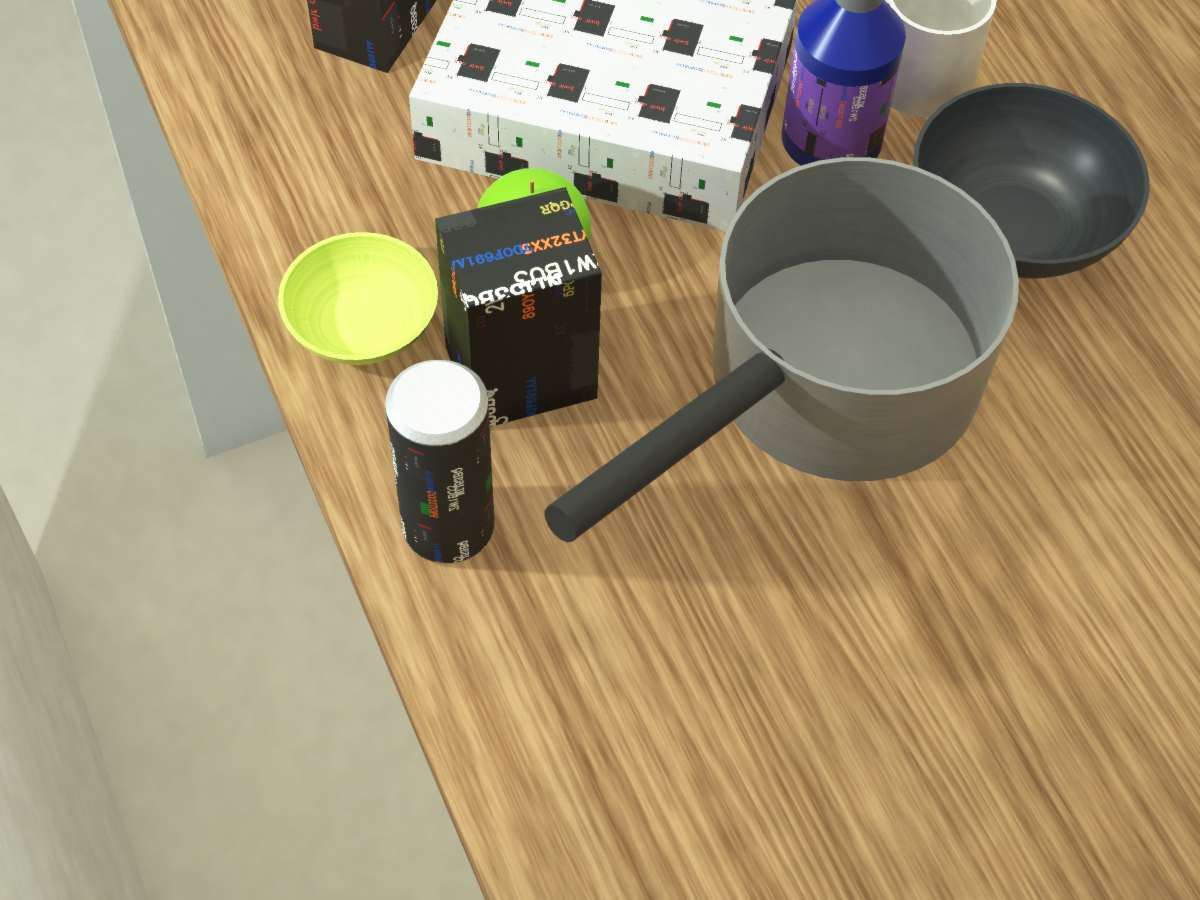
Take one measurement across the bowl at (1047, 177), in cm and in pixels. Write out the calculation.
True size ≈ 13.9 cm
Edges: (967, 92), (1114, 248)
Size in pixels = √((1114 - 967)² + (248 - 92)²) = 214 px
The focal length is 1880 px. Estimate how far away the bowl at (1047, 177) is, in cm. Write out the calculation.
Depth = focal length × true size / size in pixels = 1880 × 13.9 / 214 = 122.1 cm
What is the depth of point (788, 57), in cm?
128.5
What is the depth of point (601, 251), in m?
1.19
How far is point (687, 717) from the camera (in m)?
1.02
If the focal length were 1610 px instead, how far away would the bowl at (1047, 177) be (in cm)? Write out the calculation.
Depth = focal length × true size / size in pixels = 1610 × 13.9 / 214 = 104.6 cm
